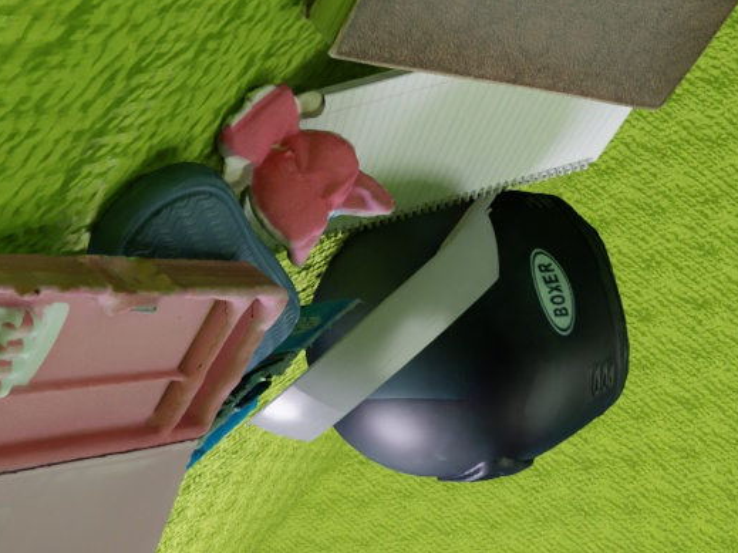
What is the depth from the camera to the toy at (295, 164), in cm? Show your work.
Edge pixels: (264, 85), (365, 217)
Physical size across the view ≈ 8.2 cm
Size in pixels = sqrt((365 - 264)^2 + (217 - 85)^2) = 166 px
Focal length ≈ 1300 px
Depth = focal length * physical size / size in pixels = 1300 * 8.2 / 166 = 64.2 cm
